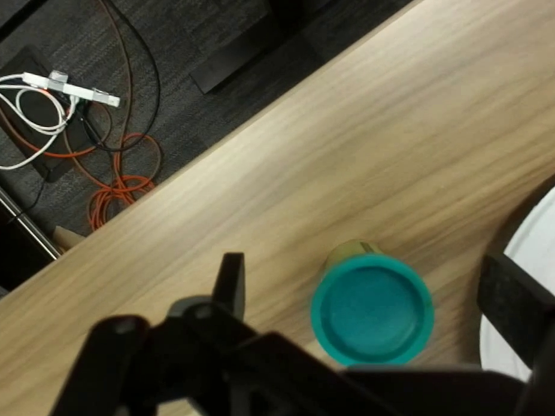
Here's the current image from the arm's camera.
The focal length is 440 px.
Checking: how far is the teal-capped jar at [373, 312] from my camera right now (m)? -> Roughly 0.186 m
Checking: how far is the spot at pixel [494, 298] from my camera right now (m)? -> Roughly 0.147 m
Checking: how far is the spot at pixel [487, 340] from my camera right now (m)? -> Roughly 0.215 m
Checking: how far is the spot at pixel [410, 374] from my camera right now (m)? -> Roughly 0.094 m
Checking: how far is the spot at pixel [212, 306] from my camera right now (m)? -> Roughly 0.118 m
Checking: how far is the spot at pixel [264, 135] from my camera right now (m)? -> Roughly 0.227 m
